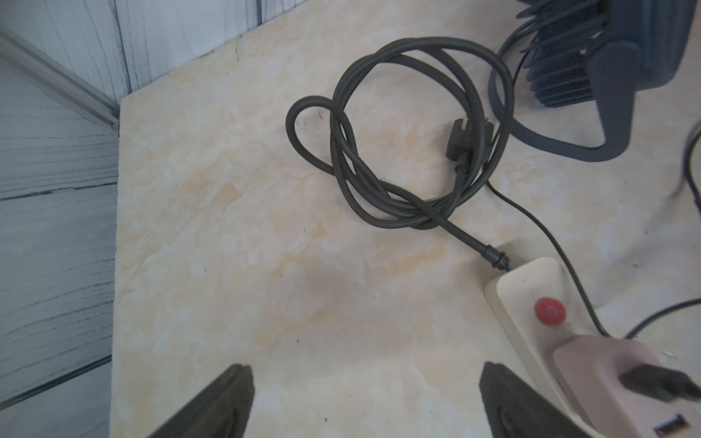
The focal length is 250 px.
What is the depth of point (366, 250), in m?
0.214
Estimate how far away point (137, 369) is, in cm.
23.1
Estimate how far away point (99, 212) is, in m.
0.308
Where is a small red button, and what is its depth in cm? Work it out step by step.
Position in the image: (551, 312)
Edge pixels: (535, 311), (565, 311)
Span in the image = 565 - 535 = 30 px
True span ~ 1.8 cm
Depth = focal length * true span / span in the image = 250 * 1.8 / 30 = 15.0 cm
